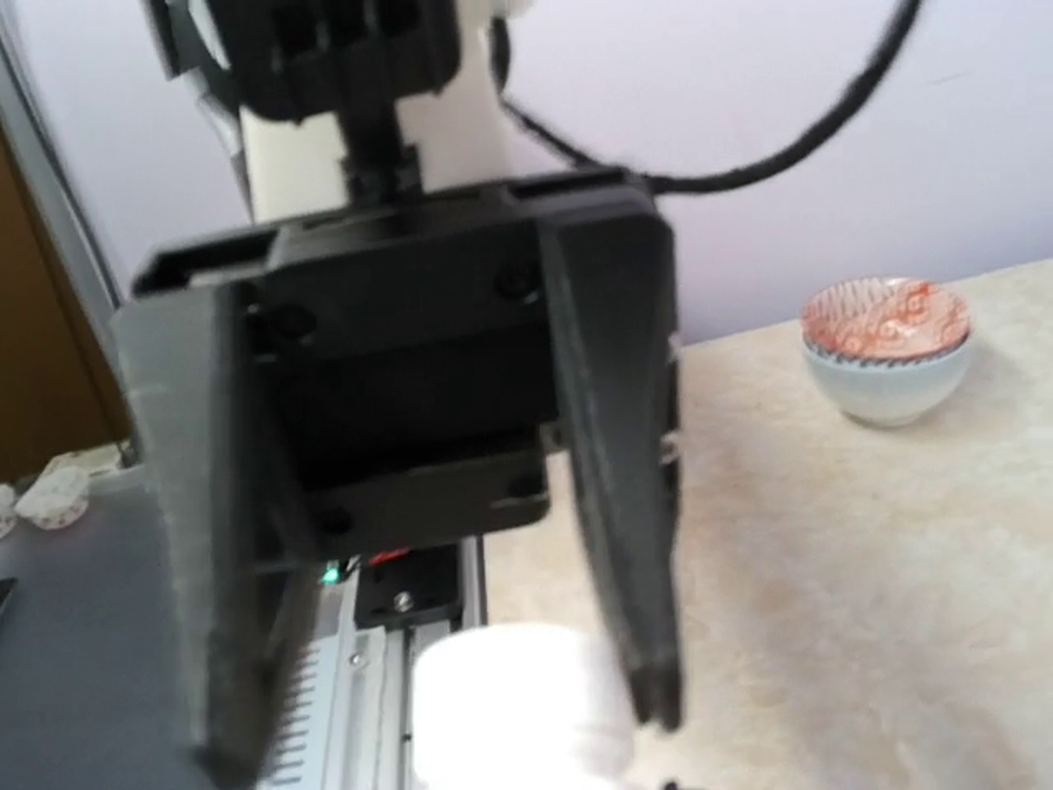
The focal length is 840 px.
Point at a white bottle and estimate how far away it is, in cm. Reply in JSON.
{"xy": [520, 706], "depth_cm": 8.2}
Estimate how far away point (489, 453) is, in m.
0.162
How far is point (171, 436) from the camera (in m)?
0.115
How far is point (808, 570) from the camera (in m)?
0.469
